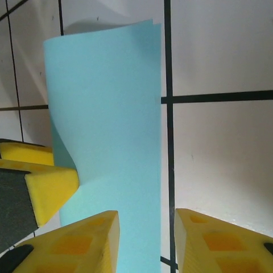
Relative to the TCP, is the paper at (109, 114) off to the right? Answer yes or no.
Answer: No
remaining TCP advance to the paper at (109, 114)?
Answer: Counting only the direction the gripper points, the paper at (109, 114) is ahead of the jaw tips by 0.074 m.
